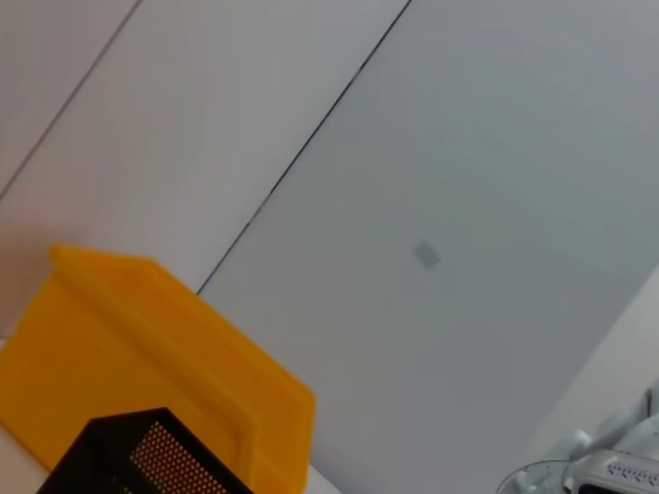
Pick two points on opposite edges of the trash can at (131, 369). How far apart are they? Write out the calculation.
Physical span ≈ 22.6 cm
Edge pixels: (1, 349), (314, 398)
Span in the image = √((314 − 1)² + (398 − 349)²) = 317 px
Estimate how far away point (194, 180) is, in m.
0.704
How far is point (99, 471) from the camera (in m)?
0.324
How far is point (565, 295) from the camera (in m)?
0.795
